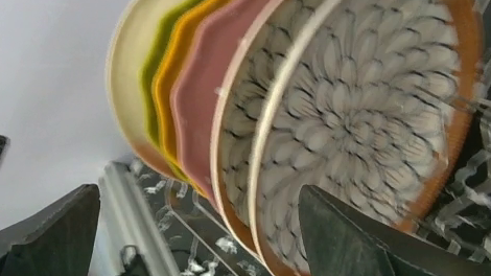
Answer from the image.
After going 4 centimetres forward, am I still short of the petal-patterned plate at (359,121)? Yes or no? Yes
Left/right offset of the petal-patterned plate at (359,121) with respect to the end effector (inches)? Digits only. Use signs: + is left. -4.3
